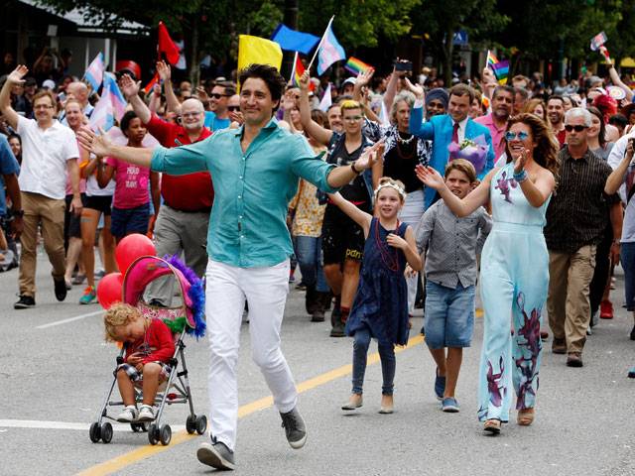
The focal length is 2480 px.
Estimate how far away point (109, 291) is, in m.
15.150
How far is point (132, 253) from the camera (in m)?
15.516
